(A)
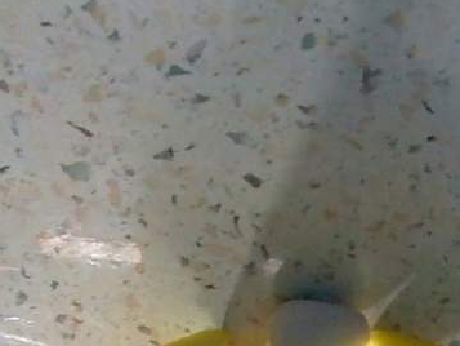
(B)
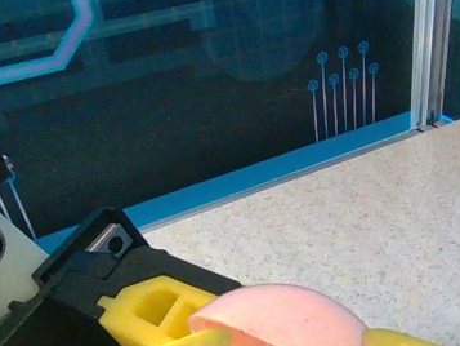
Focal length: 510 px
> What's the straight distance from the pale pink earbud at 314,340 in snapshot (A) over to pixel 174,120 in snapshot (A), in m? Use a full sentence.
A straight line from the pale pink earbud at 314,340 in snapshot (A) to pixel 174,120 in snapshot (A) would be 0.041 meters long.
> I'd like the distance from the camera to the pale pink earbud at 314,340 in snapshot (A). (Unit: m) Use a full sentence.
As far as I can tell, the pale pink earbud at 314,340 in snapshot (A) is 0.079 meters from the camera.
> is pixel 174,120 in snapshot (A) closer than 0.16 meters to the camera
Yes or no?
yes
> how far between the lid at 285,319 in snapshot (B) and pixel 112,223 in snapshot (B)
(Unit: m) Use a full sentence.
The real-world distance between the lid at 285,319 in snapshot (B) and pixel 112,223 in snapshot (B) is approximately 0.096 meters.
